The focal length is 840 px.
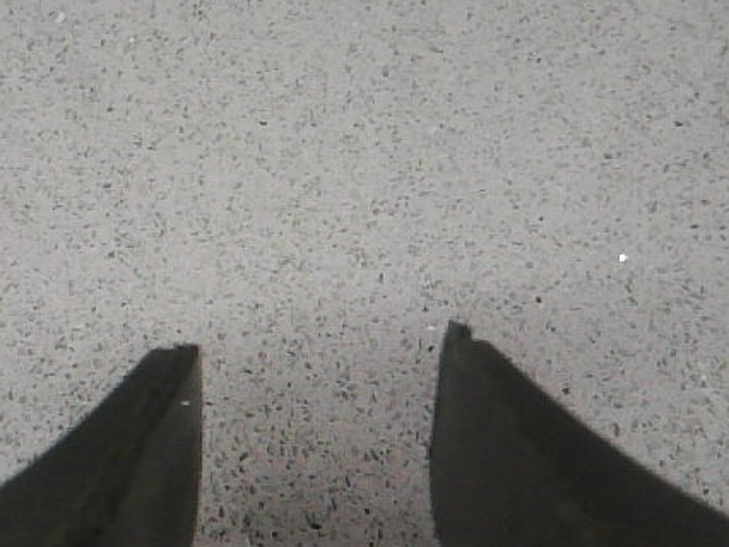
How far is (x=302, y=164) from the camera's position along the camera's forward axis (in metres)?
0.331

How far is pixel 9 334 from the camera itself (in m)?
0.308

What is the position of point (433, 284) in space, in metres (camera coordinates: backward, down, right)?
(-0.314, 0.004, 0.026)

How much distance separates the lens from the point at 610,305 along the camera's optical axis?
31.1 centimetres

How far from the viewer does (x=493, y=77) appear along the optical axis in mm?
344

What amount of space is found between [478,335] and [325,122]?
10.5 centimetres

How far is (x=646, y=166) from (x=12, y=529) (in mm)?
299

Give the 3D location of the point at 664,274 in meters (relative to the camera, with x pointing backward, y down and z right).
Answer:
(-0.315, 0.000, 0.109)

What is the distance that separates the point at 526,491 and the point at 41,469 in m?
0.048

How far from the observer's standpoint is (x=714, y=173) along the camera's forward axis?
329 millimetres

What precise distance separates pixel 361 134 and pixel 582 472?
263 millimetres

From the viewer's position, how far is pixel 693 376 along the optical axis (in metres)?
0.303

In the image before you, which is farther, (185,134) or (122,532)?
(185,134)

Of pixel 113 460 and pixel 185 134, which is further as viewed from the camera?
pixel 185 134

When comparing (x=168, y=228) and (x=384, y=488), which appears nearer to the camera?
(x=384, y=488)

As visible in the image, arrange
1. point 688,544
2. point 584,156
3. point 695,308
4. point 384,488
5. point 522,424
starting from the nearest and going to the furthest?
point 688,544 < point 522,424 < point 384,488 < point 695,308 < point 584,156

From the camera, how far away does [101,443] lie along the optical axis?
3.46 inches

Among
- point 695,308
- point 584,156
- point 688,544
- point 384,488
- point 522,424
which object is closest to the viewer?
point 688,544

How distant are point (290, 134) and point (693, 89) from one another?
0.162 meters

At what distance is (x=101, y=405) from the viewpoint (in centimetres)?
9.6

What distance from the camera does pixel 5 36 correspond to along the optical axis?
353 millimetres

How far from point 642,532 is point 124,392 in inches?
2.29

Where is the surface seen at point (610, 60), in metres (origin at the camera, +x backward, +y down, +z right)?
(-0.346, -0.087, 0.100)
